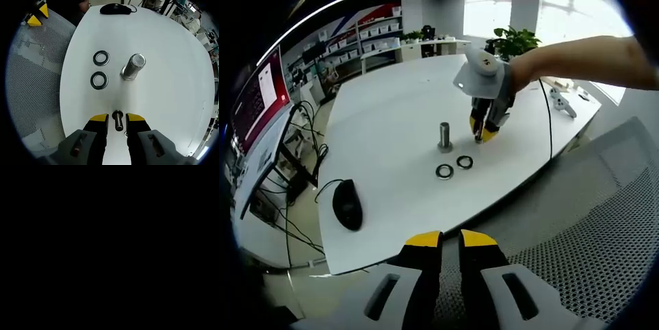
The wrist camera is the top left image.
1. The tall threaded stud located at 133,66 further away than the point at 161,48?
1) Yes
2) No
2
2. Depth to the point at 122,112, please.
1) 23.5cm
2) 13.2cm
2
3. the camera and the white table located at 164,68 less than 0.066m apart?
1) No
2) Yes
1
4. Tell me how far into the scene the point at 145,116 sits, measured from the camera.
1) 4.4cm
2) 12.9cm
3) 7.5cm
2
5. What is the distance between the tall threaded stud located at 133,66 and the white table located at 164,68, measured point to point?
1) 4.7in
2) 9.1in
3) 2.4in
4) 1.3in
1
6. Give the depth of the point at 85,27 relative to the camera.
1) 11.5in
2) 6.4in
2
